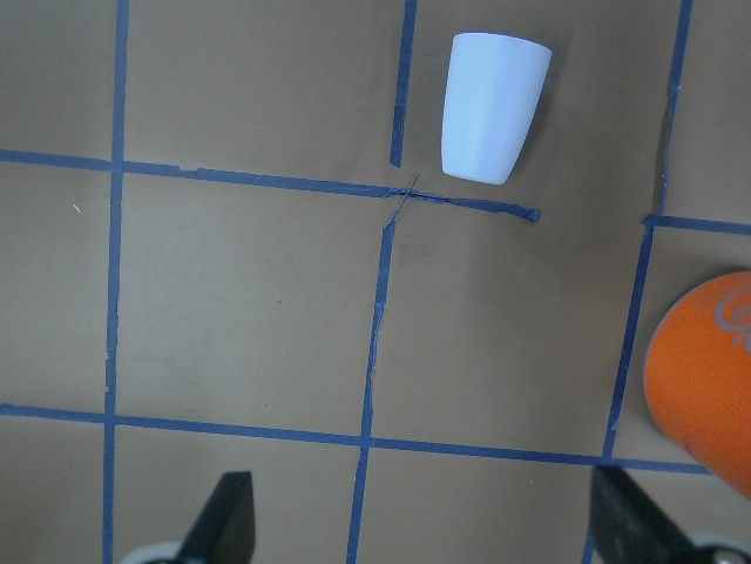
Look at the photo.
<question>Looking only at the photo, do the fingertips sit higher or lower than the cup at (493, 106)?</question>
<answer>lower</answer>
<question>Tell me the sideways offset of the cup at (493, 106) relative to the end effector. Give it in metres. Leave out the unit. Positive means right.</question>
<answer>+0.074</answer>
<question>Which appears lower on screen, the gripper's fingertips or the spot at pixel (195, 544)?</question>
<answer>the spot at pixel (195, 544)</answer>
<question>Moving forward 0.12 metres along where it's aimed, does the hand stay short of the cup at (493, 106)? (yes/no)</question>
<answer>yes</answer>
